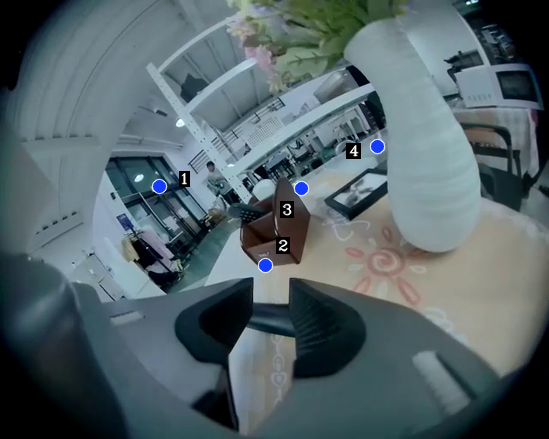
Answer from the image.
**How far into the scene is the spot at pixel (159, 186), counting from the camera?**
396.2 centimetres

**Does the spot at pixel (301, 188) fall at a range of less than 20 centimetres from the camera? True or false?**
false

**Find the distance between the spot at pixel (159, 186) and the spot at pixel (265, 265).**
571.7 centimetres

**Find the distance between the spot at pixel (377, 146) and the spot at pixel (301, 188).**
73.0 centimetres

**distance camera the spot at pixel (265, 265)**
26.5 centimetres

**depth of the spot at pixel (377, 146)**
71.4 centimetres

